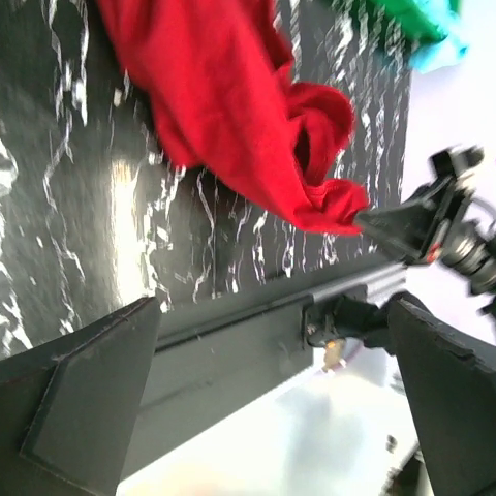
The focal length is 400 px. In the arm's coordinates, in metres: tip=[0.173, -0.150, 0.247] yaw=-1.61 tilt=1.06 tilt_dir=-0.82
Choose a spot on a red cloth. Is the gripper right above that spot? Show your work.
Red cloth: pixel (212, 61)
Where the gripper would land: (20, 234)
Offset right in the image ≈ 0.137 m
Offset up in the image ≈ 0.138 m
Image right, in the arm's axes = (cos(yaw), sin(yaw)) = (cos(-1.61), sin(-1.61)) = (-0.039, -0.999)
Image up, in the arm's axes = (-sin(yaw), cos(yaw)) = (0.999, -0.039)
Move = offset right · image right + offset up · image up = 0.137 · (-0.039, -0.999) + 0.138 · (0.999, -0.039) = (0.133, -0.142) m
Target = tip + move = (0.173, -0.150) + (0.133, -0.142) = (0.306, -0.292) m
Distance to move = √(0.133² + (-0.142)²) = 0.195 m
Lined up (within 0.02 m)? 0.195 ≥ 0.02, so no
